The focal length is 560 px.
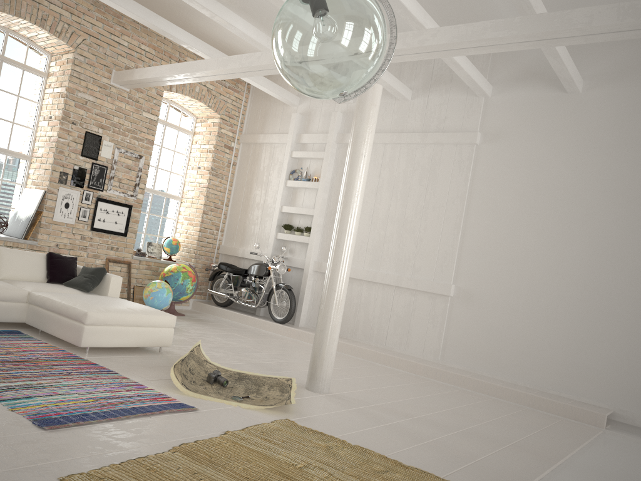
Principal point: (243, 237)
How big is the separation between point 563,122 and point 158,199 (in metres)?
6.74

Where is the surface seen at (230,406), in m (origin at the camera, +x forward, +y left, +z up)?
(4.38, 0.10, -1.33)

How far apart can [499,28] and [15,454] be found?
499 cm

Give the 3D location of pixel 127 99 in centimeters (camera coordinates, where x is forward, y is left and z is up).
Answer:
(902, 188, 224)

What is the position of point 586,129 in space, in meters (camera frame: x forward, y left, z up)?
(7.25, -4.46, 1.41)

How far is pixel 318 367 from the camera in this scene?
545 centimetres

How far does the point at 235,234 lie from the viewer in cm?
1092

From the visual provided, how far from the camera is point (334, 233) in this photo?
5.56m

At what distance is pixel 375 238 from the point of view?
895cm

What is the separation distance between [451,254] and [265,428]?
518 cm

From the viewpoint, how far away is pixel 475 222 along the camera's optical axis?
800 centimetres

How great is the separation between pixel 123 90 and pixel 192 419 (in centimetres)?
643

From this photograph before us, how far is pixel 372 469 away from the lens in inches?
139

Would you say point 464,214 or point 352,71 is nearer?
point 352,71

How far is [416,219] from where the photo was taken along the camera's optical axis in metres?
8.56

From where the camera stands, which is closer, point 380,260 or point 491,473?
point 491,473

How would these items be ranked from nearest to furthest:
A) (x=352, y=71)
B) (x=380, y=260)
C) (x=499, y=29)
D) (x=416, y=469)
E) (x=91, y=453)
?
(x=352, y=71)
(x=91, y=453)
(x=416, y=469)
(x=499, y=29)
(x=380, y=260)

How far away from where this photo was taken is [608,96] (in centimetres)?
715

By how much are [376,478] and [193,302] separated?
7.45 m

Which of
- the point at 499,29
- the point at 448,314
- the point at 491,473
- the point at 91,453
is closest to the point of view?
the point at 91,453

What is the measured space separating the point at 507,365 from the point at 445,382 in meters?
0.89

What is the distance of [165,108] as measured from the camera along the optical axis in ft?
34.5

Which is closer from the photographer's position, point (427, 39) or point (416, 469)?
point (416, 469)
